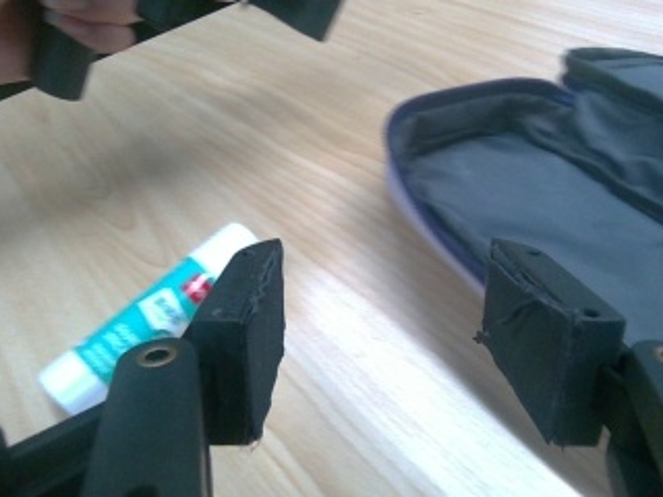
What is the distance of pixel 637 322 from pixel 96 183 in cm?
29.0

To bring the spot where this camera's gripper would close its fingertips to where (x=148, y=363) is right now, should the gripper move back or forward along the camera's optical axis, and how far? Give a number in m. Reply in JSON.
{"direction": "back", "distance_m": 0.046}

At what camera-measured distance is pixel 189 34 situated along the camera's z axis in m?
0.412

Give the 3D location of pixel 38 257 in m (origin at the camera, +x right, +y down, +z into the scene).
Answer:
(-0.153, 0.005, 0.240)

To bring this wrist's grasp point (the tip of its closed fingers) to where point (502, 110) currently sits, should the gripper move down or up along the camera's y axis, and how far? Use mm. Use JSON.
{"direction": "up", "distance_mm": 82}

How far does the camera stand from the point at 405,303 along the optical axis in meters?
0.195

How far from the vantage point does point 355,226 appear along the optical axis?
0.750ft

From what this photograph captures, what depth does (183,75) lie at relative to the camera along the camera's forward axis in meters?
0.358

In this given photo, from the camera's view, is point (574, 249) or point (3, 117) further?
point (3, 117)

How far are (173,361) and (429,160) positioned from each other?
0.196 meters

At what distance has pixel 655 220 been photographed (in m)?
0.200

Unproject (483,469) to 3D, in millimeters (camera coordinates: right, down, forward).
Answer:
(51, 74, 148)

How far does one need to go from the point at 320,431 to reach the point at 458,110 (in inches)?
6.56

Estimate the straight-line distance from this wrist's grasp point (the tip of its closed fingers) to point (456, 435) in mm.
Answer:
81

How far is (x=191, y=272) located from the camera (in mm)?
189

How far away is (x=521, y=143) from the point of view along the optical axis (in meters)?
0.243

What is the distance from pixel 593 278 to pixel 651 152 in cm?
8.1

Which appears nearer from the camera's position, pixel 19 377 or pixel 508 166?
pixel 19 377

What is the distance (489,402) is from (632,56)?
9.54 inches

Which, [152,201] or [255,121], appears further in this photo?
[255,121]

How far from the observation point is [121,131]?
314 millimetres

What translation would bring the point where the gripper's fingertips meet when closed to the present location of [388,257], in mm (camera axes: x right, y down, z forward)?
(14, -2, 101)

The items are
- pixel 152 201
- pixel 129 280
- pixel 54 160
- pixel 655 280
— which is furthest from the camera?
pixel 54 160

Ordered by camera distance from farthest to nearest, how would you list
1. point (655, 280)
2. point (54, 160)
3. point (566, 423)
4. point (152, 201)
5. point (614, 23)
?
1. point (614, 23)
2. point (54, 160)
3. point (152, 201)
4. point (655, 280)
5. point (566, 423)

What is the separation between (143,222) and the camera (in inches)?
9.81

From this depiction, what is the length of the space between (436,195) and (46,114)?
30.1 cm

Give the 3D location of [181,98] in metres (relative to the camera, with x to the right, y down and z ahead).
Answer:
(-0.110, -0.111, 0.335)
